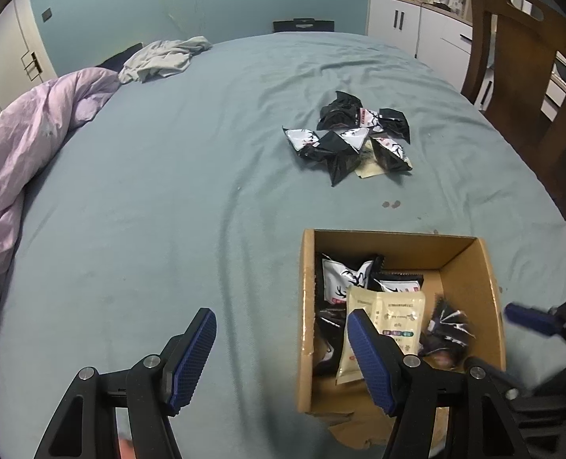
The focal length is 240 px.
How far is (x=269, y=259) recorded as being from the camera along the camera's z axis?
247mm

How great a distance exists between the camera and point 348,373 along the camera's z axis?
15.5 cm

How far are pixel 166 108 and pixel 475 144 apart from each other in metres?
0.637

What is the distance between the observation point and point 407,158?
12.55 inches

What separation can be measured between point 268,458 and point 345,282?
179mm

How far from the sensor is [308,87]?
43.6cm

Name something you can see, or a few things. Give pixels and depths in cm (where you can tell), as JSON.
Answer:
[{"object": "wooden chair", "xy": [522, 82]}, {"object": "black packet", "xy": [447, 330], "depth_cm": 17.2}, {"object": "cream packet", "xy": [388, 326], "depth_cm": 16.7}, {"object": "cardboard box", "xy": [483, 279], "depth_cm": 16.3}, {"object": "lilac duvet", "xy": [16, 161]}]

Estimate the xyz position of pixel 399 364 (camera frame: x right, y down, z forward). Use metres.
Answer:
(0.041, 0.047, 0.069)

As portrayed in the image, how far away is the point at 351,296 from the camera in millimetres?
176

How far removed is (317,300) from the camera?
0.703 ft

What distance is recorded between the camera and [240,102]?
41.3cm

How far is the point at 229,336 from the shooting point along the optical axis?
0.679 ft

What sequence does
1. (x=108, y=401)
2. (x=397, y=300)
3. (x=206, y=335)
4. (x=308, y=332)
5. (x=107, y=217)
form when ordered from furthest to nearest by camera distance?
(x=107, y=217), (x=397, y=300), (x=308, y=332), (x=206, y=335), (x=108, y=401)

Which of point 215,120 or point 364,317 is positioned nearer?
point 364,317

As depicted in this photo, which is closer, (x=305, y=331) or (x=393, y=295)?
(x=305, y=331)

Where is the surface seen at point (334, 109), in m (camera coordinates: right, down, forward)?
(0.079, -0.187, 0.341)

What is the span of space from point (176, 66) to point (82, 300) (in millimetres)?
662

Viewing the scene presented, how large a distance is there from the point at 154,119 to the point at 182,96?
9.3 centimetres
